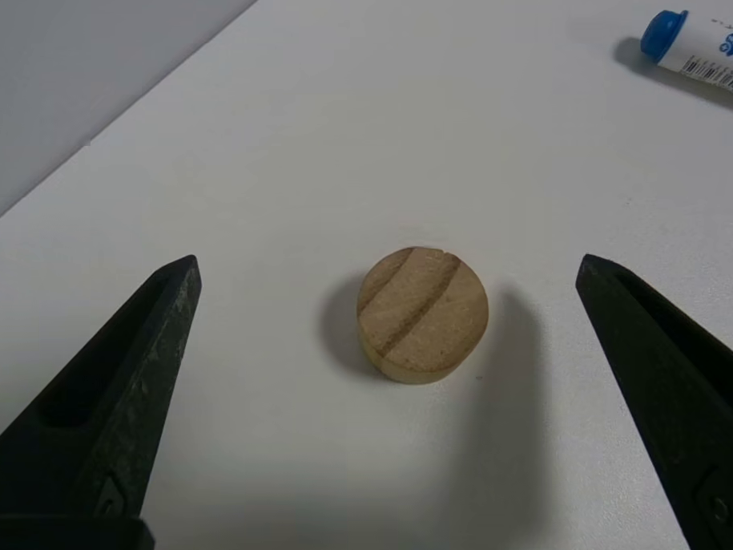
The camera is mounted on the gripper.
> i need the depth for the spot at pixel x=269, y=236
160 mm
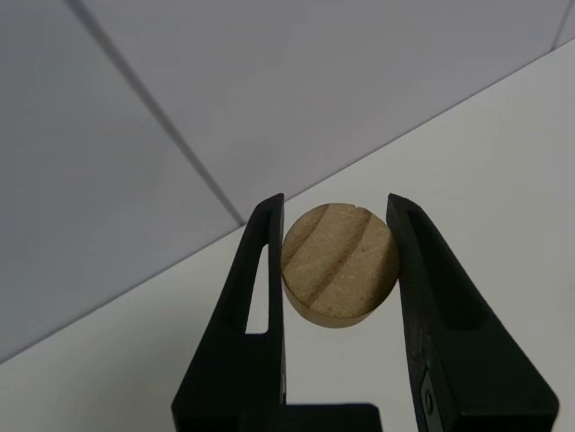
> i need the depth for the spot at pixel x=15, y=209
283 mm
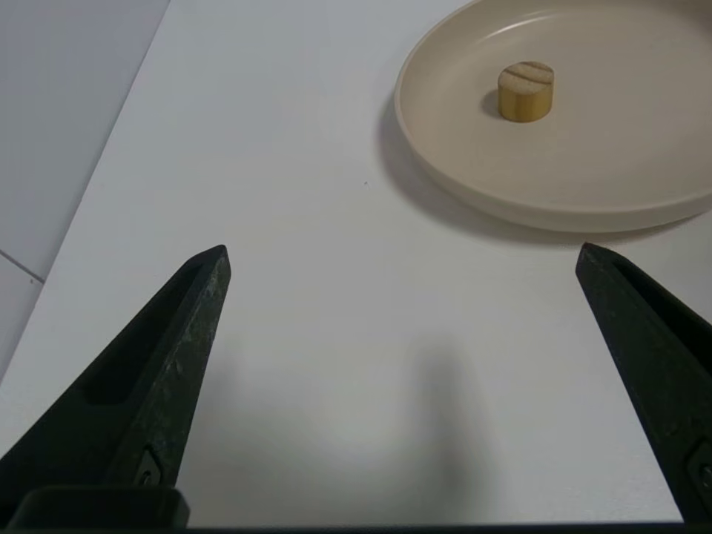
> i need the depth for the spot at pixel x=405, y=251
259 mm
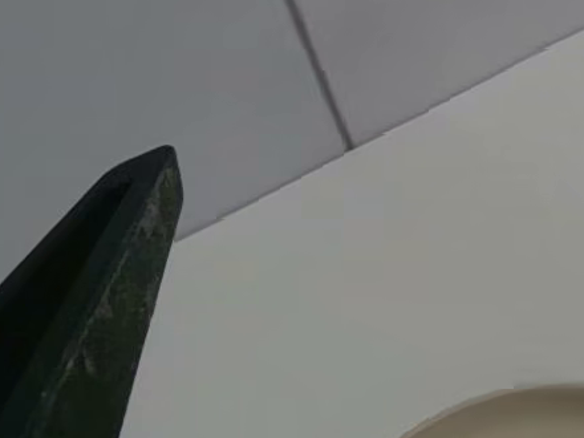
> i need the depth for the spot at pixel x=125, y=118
500 mm
